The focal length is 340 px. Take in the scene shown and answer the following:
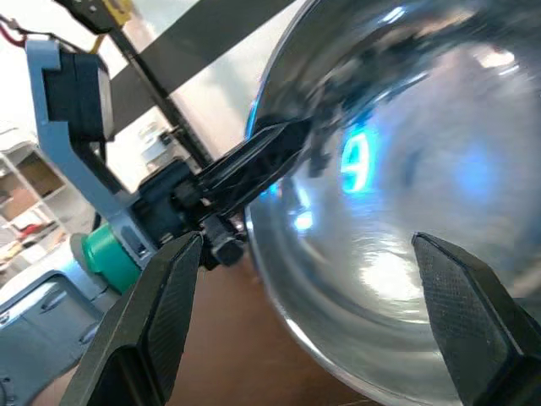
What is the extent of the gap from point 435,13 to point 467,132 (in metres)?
0.05

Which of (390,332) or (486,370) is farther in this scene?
(390,332)

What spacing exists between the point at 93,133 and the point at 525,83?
0.607ft

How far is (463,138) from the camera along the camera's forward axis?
0.16 metres

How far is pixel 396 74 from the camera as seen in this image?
17.1 centimetres

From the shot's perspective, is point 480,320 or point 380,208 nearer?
point 480,320

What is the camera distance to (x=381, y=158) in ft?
0.61

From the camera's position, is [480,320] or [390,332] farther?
[390,332]

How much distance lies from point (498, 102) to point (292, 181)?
4.44 inches

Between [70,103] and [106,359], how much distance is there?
12.3 centimetres

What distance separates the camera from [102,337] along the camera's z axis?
0.220 ft

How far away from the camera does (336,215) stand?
20.0 cm

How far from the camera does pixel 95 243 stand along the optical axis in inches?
6.53

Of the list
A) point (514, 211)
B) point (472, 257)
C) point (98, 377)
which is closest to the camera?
point (98, 377)

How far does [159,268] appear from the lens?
3.29 inches

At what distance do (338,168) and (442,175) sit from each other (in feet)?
0.19

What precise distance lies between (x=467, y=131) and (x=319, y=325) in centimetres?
11.9

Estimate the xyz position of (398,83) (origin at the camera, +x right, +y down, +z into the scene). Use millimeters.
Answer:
(64, -59, 172)

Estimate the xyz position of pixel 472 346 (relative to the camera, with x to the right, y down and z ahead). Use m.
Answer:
(0.044, 0.033, 0.076)

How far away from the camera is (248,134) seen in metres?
0.20

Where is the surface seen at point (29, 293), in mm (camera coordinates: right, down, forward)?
(-113, 44, 157)

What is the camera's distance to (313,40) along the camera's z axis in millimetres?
169

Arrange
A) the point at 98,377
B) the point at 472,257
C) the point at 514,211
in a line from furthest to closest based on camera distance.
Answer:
1. the point at 514,211
2. the point at 472,257
3. the point at 98,377
